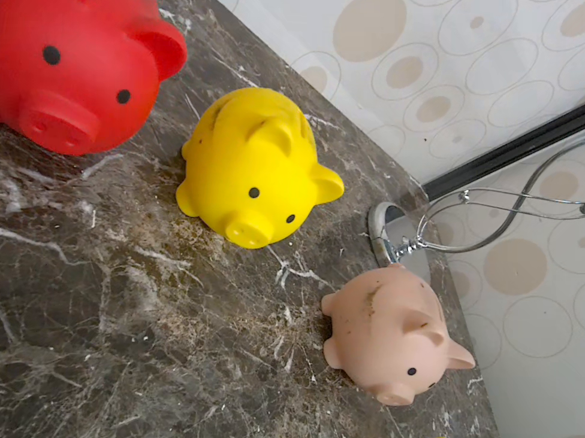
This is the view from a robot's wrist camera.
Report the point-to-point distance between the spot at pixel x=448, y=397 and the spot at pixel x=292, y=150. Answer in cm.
47.2cm.
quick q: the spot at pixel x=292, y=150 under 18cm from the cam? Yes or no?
No.
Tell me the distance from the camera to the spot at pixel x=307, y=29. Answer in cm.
61.3cm.
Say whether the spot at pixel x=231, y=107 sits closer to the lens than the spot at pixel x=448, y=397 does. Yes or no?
Yes.
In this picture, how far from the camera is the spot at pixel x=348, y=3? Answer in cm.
59.8cm.
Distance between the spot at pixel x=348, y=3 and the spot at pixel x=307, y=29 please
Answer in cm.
6.2cm.
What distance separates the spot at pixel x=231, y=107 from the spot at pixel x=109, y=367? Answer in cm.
18.0cm.
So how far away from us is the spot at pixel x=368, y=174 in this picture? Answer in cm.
68.1cm.
